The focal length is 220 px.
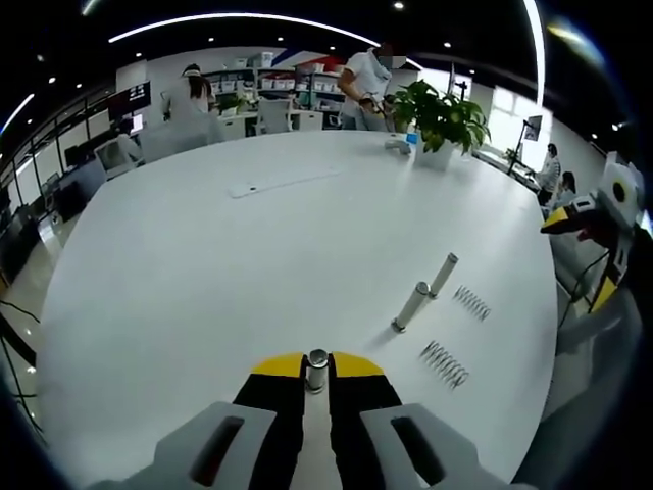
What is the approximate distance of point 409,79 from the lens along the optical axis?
148.77 inches

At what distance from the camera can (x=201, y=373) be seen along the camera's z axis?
0.140 meters

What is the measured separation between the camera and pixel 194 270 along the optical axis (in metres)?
0.226

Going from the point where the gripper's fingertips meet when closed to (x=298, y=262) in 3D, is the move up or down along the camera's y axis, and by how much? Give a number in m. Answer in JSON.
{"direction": "up", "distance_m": 0.049}

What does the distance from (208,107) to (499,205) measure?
2.390m

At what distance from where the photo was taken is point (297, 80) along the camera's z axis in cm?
296.7

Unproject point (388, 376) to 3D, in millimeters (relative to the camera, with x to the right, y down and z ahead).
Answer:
(56, 101, 153)

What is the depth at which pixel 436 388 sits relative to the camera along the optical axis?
0.463 feet

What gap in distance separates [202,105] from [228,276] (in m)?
2.174

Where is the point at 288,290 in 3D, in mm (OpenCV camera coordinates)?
(-34, 37, 218)

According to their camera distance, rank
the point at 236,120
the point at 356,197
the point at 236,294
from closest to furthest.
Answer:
1. the point at 236,294
2. the point at 356,197
3. the point at 236,120

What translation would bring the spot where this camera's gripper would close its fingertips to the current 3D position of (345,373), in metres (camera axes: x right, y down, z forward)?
(0.007, -0.005, -0.029)

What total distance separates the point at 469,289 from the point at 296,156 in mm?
559

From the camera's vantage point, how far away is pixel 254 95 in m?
3.461

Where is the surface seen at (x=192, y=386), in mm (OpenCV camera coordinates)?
(-105, 108, 129)

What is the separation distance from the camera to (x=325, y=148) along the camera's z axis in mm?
704

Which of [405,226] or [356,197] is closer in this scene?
[405,226]

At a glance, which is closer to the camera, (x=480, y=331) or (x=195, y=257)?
(x=480, y=331)

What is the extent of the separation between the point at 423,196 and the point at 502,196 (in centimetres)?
52.2

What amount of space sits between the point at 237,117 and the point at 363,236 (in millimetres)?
2672

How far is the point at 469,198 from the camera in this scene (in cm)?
49.6

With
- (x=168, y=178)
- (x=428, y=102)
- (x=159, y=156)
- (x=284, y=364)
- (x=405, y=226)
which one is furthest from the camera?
(x=159, y=156)

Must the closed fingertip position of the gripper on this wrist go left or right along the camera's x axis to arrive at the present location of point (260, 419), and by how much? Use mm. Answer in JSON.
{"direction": "left", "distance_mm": 22}

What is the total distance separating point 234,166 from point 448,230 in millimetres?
527

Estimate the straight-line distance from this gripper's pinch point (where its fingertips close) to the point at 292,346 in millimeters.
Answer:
65

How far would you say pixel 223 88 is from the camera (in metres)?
3.311

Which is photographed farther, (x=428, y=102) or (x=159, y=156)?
(x=159, y=156)
